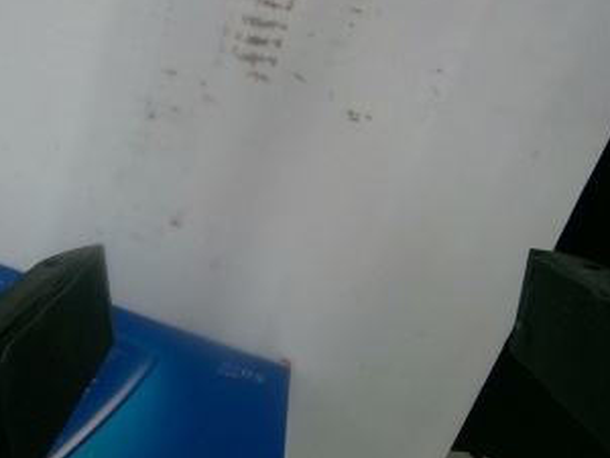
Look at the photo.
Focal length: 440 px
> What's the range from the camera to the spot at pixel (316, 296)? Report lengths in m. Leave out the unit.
0.32
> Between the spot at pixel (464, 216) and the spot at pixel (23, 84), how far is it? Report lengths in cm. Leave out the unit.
32
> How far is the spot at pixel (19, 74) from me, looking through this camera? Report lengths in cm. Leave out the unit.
29
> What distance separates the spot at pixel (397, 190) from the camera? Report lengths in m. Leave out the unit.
0.31
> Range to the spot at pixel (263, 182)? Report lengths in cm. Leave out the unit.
31
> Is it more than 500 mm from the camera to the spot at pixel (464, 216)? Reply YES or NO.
NO.
